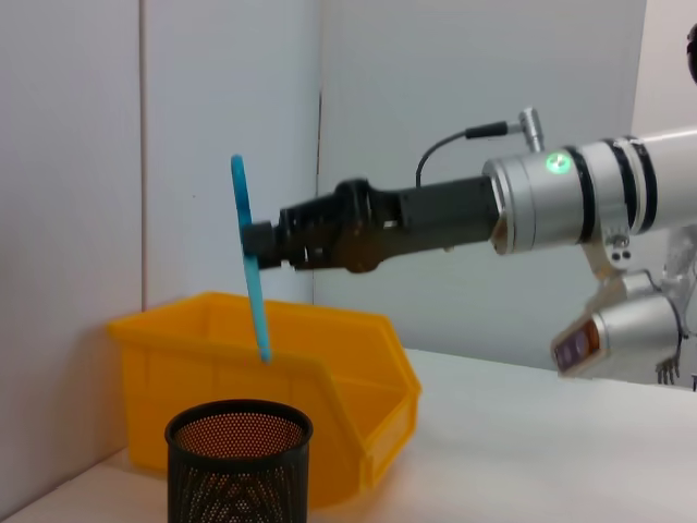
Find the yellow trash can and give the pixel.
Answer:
(339,371)

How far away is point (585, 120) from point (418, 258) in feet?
0.877

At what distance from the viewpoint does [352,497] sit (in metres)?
0.460

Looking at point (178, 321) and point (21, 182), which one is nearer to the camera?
point (21, 182)

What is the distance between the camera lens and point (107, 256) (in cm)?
52.3

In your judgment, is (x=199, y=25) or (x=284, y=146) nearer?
(x=199, y=25)

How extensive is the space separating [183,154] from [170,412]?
23.3 centimetres

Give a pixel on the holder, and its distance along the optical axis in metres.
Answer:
(240, 463), 0.340 metres

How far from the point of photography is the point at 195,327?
1.983 feet

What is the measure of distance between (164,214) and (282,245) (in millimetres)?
220

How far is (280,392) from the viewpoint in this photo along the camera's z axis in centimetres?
46.5

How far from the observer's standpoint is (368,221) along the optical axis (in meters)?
0.381

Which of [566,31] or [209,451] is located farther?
[566,31]

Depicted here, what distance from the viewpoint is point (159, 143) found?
0.567 m

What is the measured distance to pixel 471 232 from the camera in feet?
1.295

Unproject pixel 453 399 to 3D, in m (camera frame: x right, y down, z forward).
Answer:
(0.121, 0.145, 0.716)

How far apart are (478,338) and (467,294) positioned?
61 mm

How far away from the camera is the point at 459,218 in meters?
0.389

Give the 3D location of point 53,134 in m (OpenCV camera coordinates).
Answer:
(-0.196, -0.089, 0.457)
